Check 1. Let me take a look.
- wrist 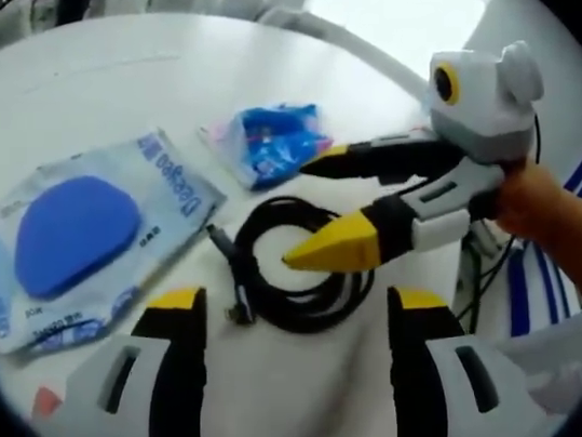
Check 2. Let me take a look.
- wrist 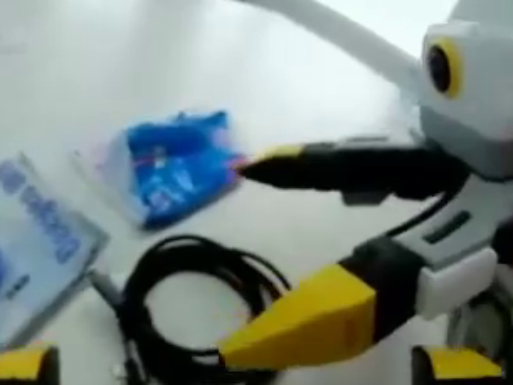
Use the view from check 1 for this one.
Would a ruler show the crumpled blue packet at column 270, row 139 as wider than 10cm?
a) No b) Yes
a)
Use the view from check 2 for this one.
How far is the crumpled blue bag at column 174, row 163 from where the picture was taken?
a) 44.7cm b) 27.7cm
b)
